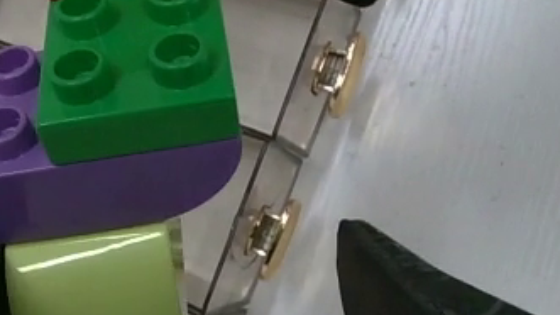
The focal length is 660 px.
Query: If this photo were flipped top-to-bottom, on which side would the green brick at (137, 73) appear, right or left?
Result: left
Query: Were the photo printed and hung upside down on a wall, which of the green lego at (95, 293) or the green brick at (137, 73) would be seen nearer the ceiling?
Result: the green lego
